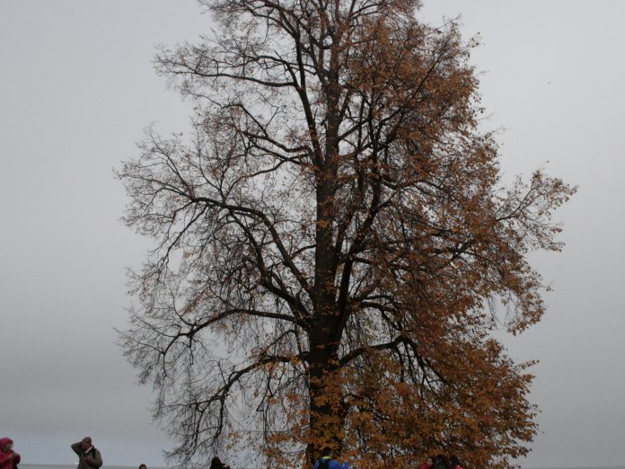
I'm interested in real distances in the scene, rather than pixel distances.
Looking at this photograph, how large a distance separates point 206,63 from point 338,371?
1051 centimetres

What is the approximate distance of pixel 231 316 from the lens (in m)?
22.4

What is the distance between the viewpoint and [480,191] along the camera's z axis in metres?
20.6

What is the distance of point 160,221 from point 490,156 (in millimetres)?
9554

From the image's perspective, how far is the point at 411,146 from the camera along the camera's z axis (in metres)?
20.8

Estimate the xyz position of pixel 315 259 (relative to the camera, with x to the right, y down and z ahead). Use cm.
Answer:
(9, 71, 2282)

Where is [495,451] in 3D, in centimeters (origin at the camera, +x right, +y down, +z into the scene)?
(457, 543, 1951)

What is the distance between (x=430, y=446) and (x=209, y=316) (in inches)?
293

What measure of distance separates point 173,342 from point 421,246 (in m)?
7.81

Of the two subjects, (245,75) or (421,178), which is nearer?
(421,178)

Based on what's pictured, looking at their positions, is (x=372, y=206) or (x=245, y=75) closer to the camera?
(x=372, y=206)

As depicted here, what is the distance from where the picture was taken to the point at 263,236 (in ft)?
74.3

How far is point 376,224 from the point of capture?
19822 millimetres

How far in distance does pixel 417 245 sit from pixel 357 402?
13.7ft

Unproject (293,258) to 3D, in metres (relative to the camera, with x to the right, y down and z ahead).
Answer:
(-0.55, 0.68, 22.52)

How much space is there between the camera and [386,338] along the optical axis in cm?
2292

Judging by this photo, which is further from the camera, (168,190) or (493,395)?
(168,190)

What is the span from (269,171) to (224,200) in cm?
200

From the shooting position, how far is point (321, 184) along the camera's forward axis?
21.7 metres

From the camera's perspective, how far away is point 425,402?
63.6 feet

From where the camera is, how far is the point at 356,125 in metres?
20.8
